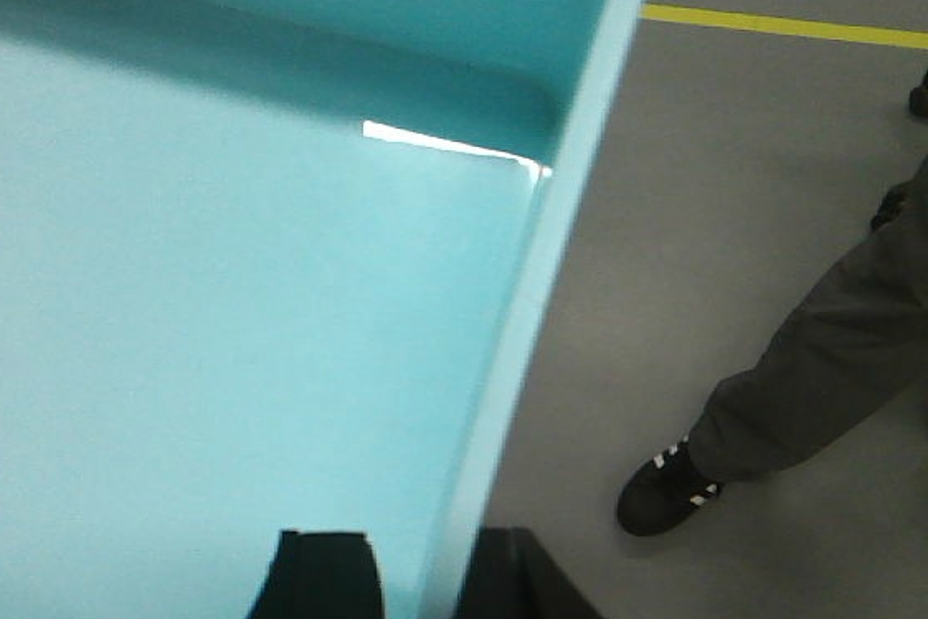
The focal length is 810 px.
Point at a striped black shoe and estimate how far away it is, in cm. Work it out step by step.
Location: (669, 489)
Endpoints: (621, 523), (696, 468)
Span in the image = sqrt((696 - 621)^2 + (523 - 468)^2) = 93 px
True span ≈ 13.9 cm
Distance = focal length * true span / span in the image = 810 * 13.9 / 93 = 121.1 cm
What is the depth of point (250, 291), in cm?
21.3
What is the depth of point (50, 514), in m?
0.21
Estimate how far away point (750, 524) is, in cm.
125.5
